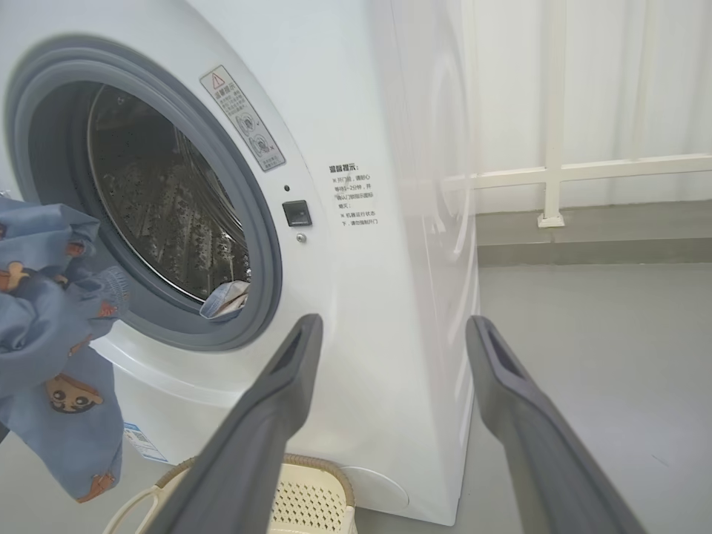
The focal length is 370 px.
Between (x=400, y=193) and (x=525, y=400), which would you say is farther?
(x=400, y=193)

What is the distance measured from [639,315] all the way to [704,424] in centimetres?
30.5

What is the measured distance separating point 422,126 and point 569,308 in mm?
734

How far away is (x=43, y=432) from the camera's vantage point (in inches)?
10.92

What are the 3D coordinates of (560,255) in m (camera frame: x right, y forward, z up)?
(0.589, 1.012, 0.035)

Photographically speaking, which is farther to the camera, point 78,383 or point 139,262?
point 139,262

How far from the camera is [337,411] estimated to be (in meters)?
0.40

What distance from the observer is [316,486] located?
1.551 feet

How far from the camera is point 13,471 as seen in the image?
0.77 metres

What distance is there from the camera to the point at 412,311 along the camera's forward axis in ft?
0.99

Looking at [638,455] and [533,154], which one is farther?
[533,154]

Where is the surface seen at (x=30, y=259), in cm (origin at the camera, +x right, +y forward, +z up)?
(-21.8, 25.5, 0.5)

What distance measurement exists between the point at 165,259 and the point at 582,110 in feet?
3.60

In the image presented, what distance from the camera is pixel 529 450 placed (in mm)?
63

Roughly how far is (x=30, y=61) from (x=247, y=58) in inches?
9.68

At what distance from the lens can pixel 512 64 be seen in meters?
1.00

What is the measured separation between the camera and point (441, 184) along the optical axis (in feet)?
1.27
